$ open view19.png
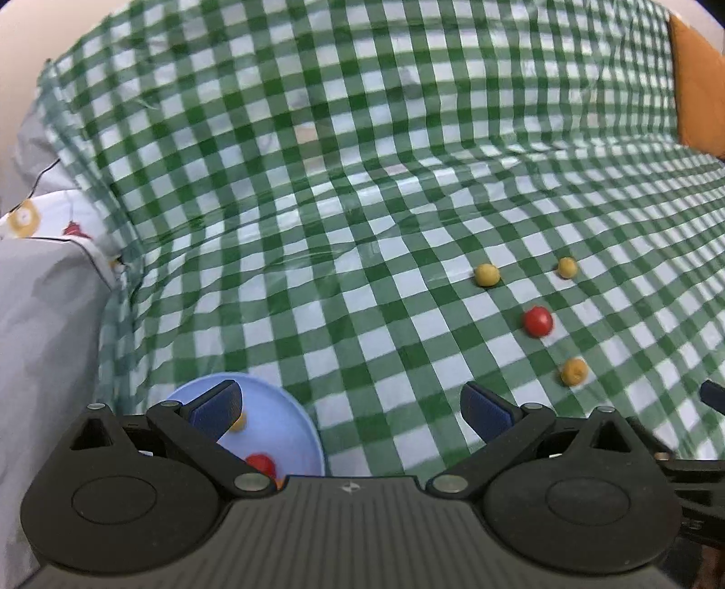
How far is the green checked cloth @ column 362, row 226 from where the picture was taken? 43.5 centimeters
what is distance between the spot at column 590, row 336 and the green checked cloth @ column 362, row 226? 31.1 centimeters
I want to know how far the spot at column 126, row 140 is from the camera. 38.0 centimeters
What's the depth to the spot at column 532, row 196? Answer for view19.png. 43.2 centimeters
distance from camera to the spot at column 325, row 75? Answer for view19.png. 41.3 centimeters
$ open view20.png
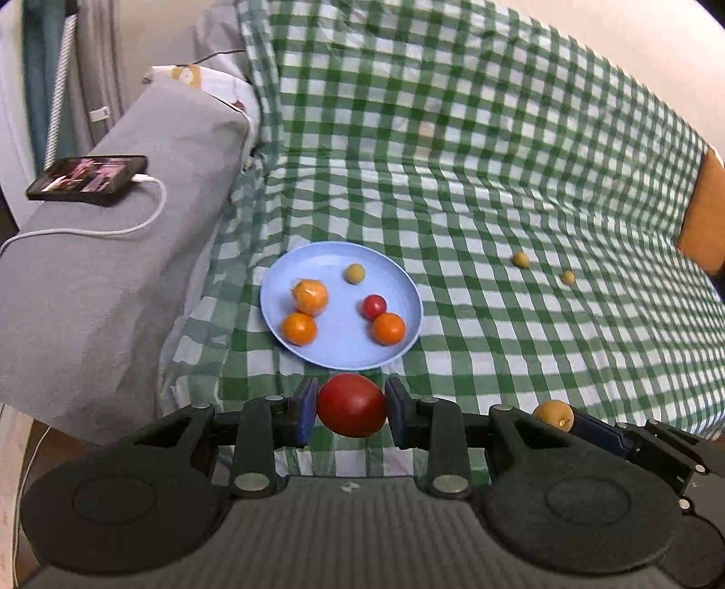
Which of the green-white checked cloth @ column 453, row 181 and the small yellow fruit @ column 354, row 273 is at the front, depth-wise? the small yellow fruit
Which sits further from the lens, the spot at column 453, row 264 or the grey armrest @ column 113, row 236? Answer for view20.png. the spot at column 453, row 264
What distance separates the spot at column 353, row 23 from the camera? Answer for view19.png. 36.7 centimeters
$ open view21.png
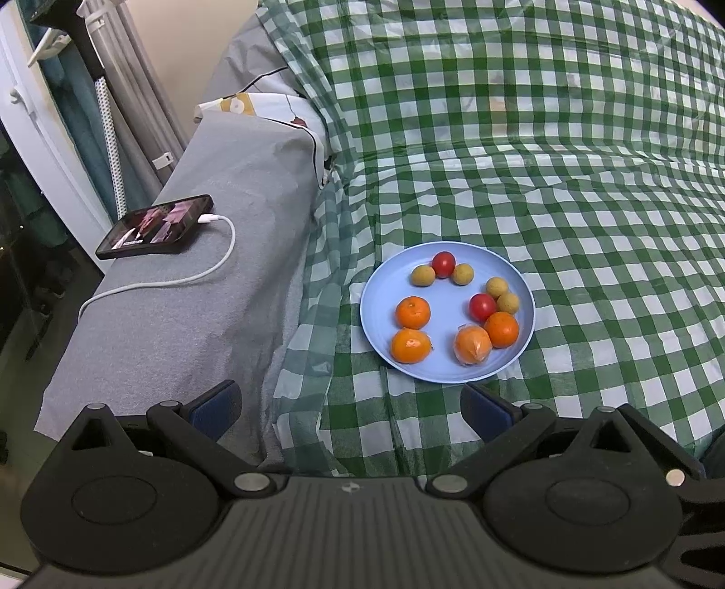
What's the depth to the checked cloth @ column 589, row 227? 41.0 centimeters
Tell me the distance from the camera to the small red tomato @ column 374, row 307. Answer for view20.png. 39.5 centimeters
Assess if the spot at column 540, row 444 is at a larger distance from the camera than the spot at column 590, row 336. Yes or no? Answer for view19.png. no
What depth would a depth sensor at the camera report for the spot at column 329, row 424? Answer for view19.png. 28.9 centimeters
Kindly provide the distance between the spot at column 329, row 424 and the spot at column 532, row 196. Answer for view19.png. 41.6 centimeters
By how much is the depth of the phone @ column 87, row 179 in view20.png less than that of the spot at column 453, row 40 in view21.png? 21.3 centimeters
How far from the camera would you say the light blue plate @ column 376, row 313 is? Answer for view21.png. 37.5 centimeters
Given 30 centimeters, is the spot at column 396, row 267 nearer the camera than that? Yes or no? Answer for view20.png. no
